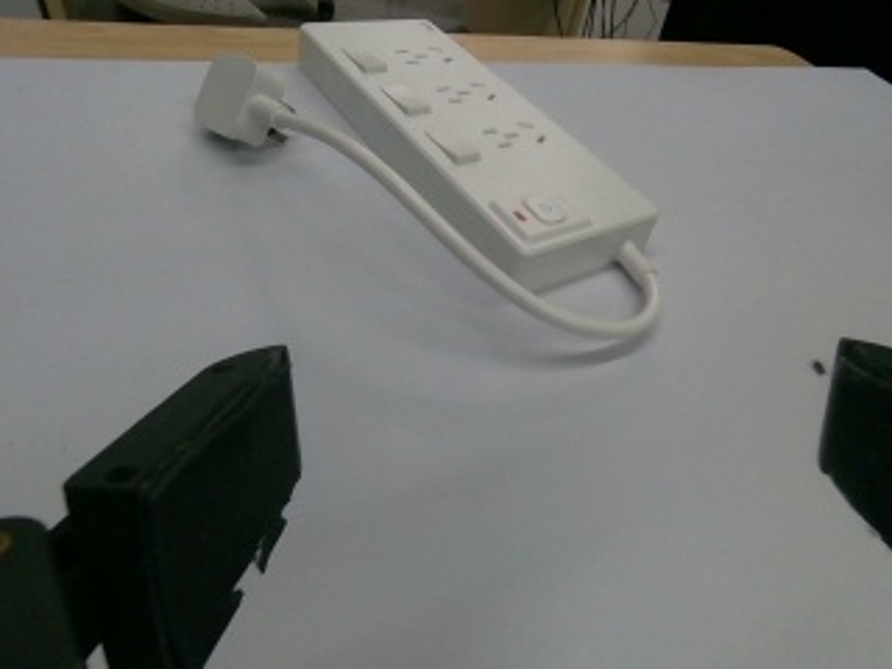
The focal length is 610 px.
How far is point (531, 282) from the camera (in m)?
0.255
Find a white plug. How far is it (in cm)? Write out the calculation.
Pixel: (238, 98)
Edge pixels: (225, 134), (255, 65)
Apparent span = √((255 − 225)² + (134 − 65)²) = 75 px
Actual span ≈ 3.3 cm
Depth = focal length × actual span ÷ apparent span = 610 × 3.3 ÷ 75 = 26.8 cm
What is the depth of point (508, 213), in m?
0.252
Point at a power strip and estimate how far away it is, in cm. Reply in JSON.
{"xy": [514, 182], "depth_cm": 27.3}
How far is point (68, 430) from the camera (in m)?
0.176
